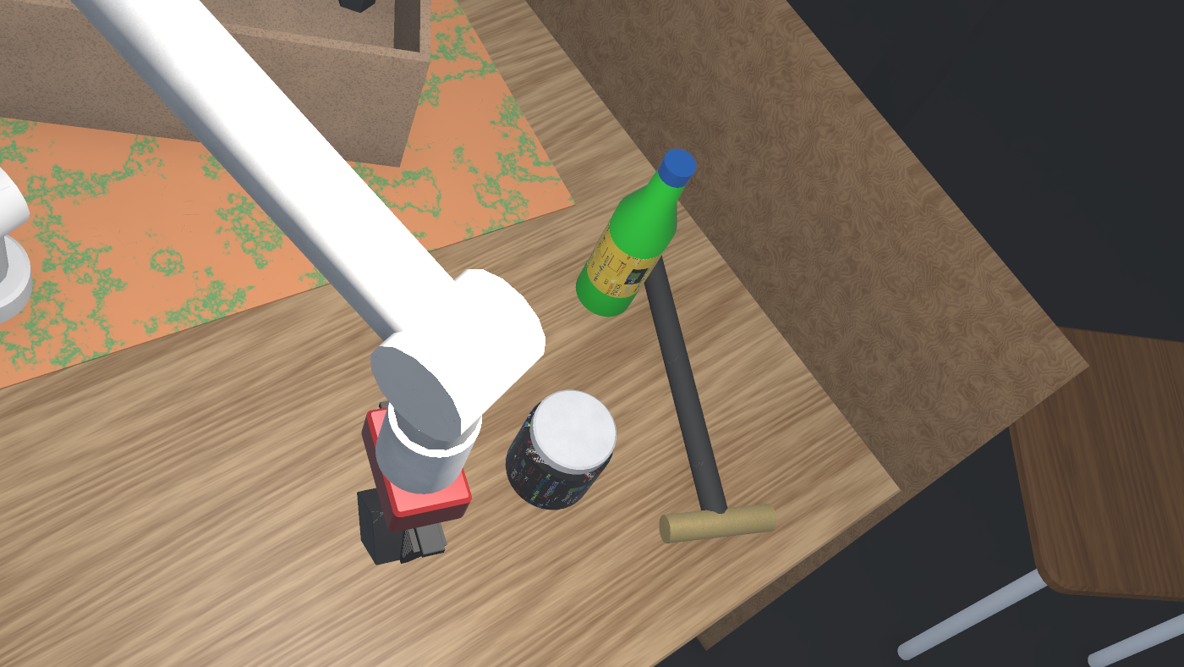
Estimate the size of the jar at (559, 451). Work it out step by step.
Physical span ≈ 11.7 cm
Opposite edges: (526, 501), (595, 398)
Apparent span = √((595 − 526)² + (501 − 398)²) = 124 px
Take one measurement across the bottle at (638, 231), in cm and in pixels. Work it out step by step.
Physical span ≈ 5.8 cm
Opposite edges: (611, 216), (666, 247)
Apparent span = √((666 − 611)² + (247 − 216)²) = 63 px
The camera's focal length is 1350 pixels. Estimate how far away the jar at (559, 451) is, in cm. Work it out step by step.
Depth = focal length × physical span ÷ apparent span = 1350 × 11.7 ÷ 124 = 127.4 cm
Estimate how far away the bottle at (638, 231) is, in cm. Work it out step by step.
Depth = focal length × physical span ÷ apparent span = 1350 × 5.8 ÷ 63 = 124.3 cm
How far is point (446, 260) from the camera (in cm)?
134.4
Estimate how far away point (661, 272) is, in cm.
138.0
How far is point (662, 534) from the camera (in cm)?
126.5
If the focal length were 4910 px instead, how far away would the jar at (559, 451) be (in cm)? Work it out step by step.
Depth = focal length × physical span ÷ apparent span = 4910 × 11.7 ÷ 124 = 463.3 cm
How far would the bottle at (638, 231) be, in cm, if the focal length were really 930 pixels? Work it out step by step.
Depth = focal length × physical span ÷ apparent span = 930 × 5.8 ÷ 63 = 85.6 cm
